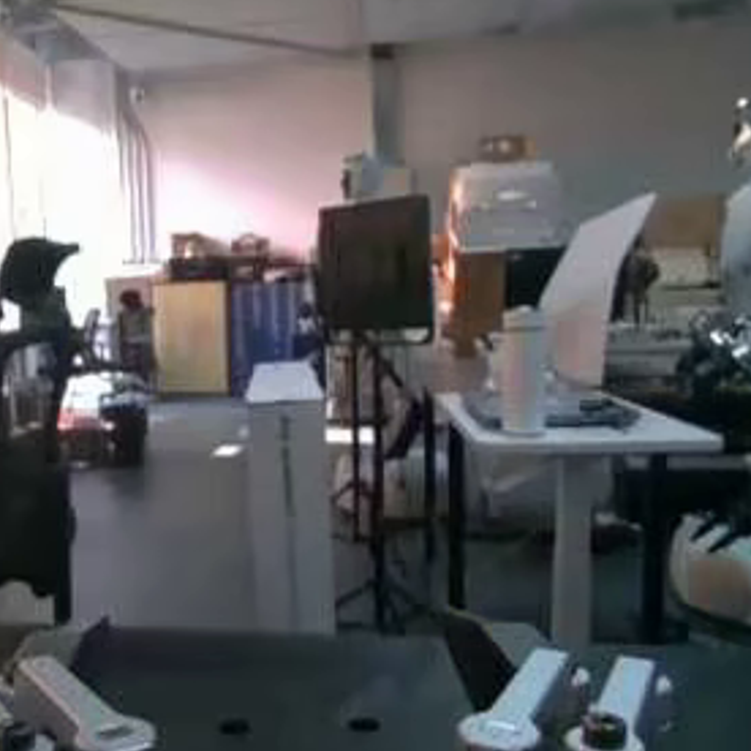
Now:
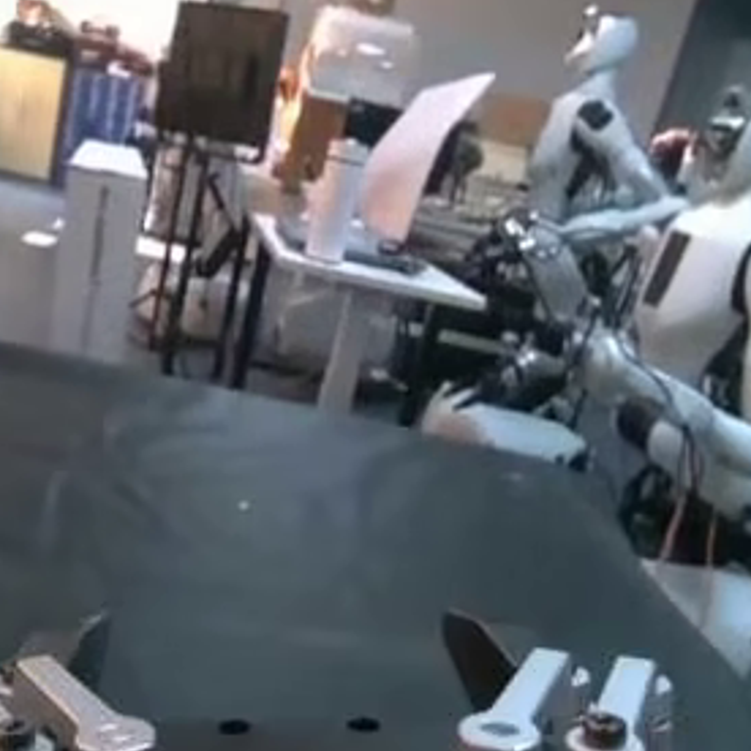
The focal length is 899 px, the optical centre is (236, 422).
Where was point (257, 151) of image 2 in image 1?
[425, 330]
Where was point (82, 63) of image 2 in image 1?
[240, 279]
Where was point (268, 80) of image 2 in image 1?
[419, 260]
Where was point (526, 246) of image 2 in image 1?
[741, 353]
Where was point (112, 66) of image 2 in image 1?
[268, 275]
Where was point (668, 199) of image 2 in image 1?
out of view
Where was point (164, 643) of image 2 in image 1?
out of view
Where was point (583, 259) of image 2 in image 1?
out of view
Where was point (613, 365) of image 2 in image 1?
out of view
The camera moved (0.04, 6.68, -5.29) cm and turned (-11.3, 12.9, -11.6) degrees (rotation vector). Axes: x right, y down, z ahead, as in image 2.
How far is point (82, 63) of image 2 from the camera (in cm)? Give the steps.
Match in image 1: (240, 279)
Lens distortion: small
Corrected for the turn = (240, 279) rotated by (11.3, -12.9, 11.6) degrees = (80, 67)
Shift in y = 67 - 63 = 4 px, too small to triangulate
Depth ~ 752.2 cm
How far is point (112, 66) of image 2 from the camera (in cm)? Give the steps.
Match in image 1: (268, 275)
Lens distortion: small
Corrected for the turn = (268, 275) rotated by (11.3, -12.9, 11.6) degrees = (111, 70)
Shift in y = 70 - 66 = 4 px, too small to triangulate
Depth ~ 753.6 cm
